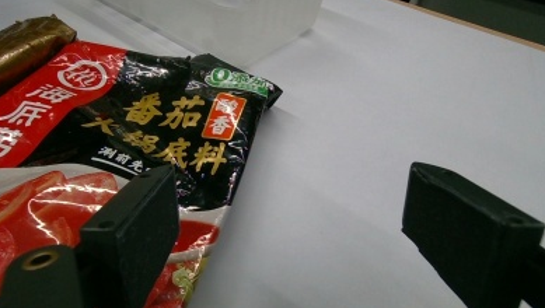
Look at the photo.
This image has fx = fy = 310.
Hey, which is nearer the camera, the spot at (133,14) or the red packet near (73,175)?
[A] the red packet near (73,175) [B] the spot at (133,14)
A
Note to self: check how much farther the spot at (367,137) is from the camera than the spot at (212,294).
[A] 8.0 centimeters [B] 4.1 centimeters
A
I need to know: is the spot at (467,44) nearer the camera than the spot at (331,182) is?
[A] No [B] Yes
A
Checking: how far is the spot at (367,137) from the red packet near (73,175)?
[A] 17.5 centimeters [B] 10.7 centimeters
A
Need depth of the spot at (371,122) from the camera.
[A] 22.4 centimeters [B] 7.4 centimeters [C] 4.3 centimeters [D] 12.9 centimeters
A
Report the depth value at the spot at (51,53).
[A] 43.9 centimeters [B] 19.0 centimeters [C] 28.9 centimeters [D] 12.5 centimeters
B
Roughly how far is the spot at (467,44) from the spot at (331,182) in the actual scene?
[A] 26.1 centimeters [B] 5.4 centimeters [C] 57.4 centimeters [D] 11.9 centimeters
A
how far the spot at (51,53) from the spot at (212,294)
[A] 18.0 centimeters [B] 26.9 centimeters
A
